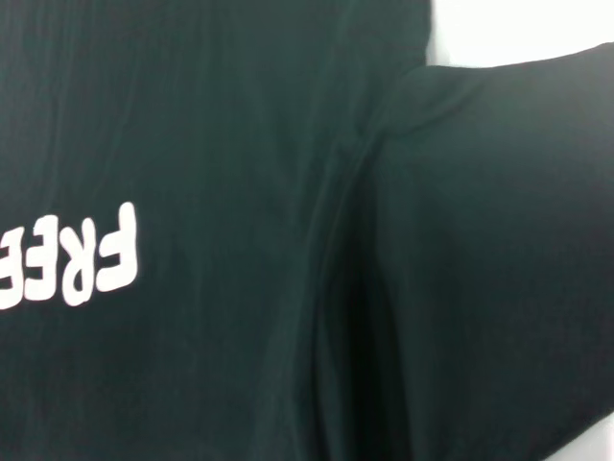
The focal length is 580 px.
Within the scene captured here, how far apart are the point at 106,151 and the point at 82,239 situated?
5.6 cm

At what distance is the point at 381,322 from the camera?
0.760ft

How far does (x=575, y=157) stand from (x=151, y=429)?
0.23 meters

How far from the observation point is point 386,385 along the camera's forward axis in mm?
226

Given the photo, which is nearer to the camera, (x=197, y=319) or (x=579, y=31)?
(x=579, y=31)

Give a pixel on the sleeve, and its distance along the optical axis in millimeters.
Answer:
(498, 269), 210 millimeters

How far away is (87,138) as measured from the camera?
37.4 cm

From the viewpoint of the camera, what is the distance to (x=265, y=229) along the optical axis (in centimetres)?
27.3

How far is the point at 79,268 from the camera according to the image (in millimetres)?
356

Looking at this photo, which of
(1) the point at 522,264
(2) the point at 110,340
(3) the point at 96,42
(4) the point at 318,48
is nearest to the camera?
(1) the point at 522,264

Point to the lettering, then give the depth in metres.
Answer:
(97, 254), 0.347 metres

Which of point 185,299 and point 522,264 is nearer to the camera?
point 522,264

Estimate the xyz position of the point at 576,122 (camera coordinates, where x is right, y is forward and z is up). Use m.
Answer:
(0.092, 0.205, 0.038)

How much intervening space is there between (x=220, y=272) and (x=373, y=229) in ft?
0.28

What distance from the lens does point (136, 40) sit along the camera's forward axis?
362 millimetres

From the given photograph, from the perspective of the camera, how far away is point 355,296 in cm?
23.9

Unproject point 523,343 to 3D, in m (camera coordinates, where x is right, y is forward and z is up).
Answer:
(0.072, 0.201, -0.038)

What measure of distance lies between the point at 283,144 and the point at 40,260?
204 mm

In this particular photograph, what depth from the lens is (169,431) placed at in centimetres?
28.5
